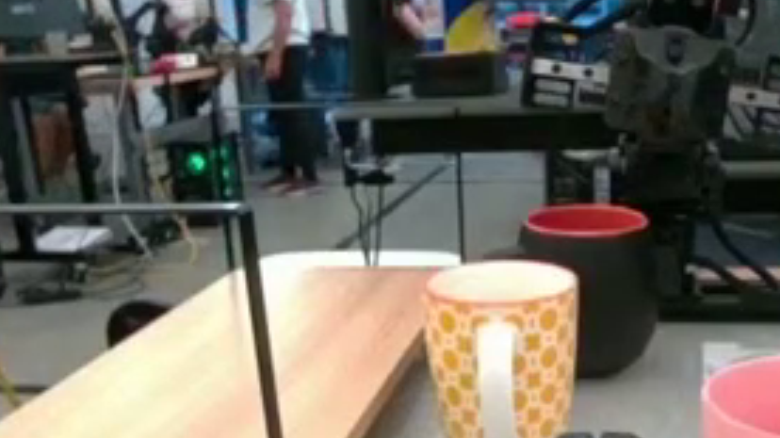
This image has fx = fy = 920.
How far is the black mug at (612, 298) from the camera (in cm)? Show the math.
True size ≈ 11.9 cm
Endpoints: (568, 205), (640, 356)
Size in the image = sqrt((640 - 568)^2 + (356 - 205)^2) = 167 px
Distance = focal length * true size / size in the image = 920 * 11.9 / 167 = 65.6 cm
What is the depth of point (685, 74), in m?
0.541
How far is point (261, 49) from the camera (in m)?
4.311
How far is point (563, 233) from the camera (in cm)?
59.9
